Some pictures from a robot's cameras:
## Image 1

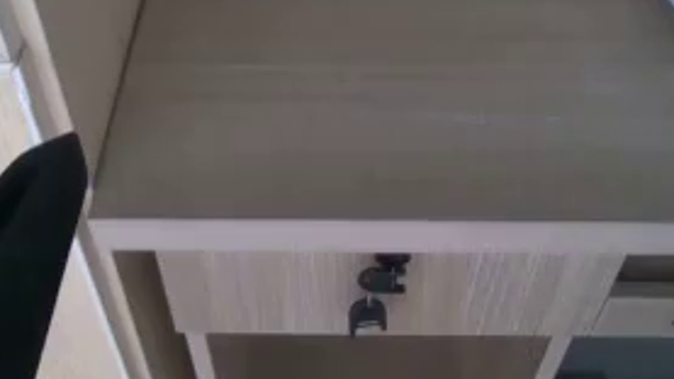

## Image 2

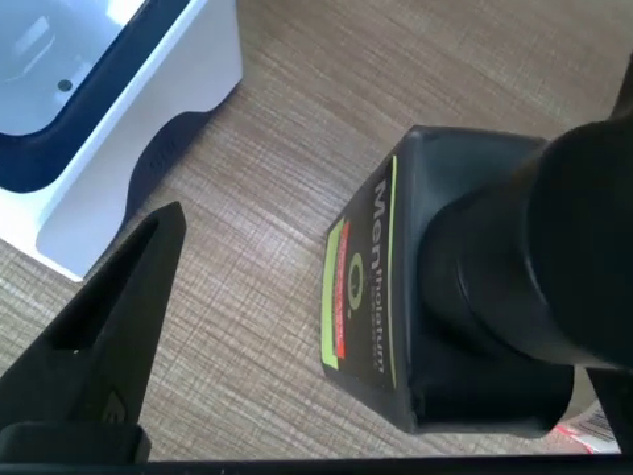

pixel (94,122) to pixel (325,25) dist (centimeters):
13
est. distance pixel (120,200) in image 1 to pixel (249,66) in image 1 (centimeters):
14
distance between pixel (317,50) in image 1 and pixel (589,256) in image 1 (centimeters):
23
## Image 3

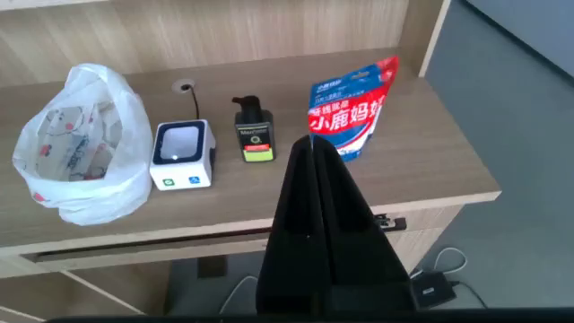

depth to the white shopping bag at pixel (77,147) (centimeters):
59
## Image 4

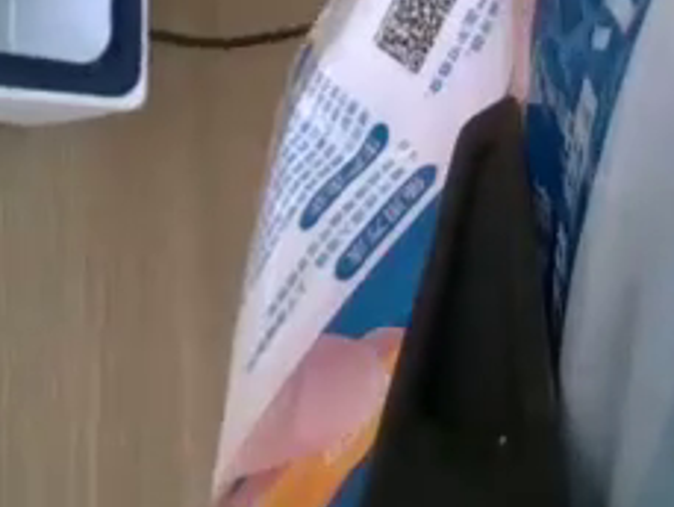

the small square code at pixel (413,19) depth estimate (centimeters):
12
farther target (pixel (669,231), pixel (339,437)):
pixel (339,437)
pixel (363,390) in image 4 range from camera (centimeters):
11
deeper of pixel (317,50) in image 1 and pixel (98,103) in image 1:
pixel (317,50) in image 1
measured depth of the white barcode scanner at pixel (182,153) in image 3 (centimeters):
51
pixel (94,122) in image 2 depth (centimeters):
12
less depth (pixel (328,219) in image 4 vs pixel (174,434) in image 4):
pixel (328,219) in image 4
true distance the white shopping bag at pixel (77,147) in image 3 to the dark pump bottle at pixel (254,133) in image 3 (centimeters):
38
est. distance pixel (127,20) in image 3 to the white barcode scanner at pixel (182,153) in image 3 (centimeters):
40
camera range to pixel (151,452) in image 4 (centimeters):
45
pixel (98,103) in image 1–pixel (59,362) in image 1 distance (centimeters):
21
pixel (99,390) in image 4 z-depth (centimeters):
43
